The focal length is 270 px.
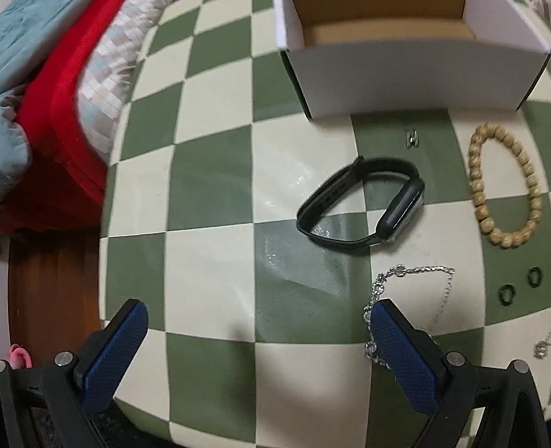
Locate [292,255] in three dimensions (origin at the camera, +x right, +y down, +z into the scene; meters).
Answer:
(0.011, 0.019, 0.168)

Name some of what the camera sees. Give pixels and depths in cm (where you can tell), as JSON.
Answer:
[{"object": "desk", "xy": [211, 275], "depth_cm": 18.2}, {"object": "black wristband", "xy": [362, 204], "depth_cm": 16.2}, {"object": "thin silver chain", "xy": [410, 297]}, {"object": "cardboard box", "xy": [406, 27], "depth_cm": 17.4}, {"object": "wooden bead bracelet", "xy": [506, 186]}]

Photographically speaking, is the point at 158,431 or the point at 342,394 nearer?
the point at 342,394

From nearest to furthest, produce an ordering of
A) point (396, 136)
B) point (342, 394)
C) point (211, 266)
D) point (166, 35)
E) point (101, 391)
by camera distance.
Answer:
1. point (101, 391)
2. point (342, 394)
3. point (396, 136)
4. point (211, 266)
5. point (166, 35)

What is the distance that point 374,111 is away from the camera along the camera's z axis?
0.556ft

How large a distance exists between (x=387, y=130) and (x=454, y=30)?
0.476 feet

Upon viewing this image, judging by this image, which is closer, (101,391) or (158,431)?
(101,391)

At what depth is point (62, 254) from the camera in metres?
0.90

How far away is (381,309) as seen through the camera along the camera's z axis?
100 mm

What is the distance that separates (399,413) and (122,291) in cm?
23.2

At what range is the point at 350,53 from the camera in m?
0.12

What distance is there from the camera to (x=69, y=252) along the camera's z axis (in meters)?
0.88

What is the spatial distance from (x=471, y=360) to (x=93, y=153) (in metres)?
0.47

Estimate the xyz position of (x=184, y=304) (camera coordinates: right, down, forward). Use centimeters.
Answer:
(-6.6, 5.9, 18.4)

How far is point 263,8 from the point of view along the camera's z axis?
0.760 feet

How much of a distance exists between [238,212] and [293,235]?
0.04m

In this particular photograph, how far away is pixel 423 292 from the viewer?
0.14 metres

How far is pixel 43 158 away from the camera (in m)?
0.32
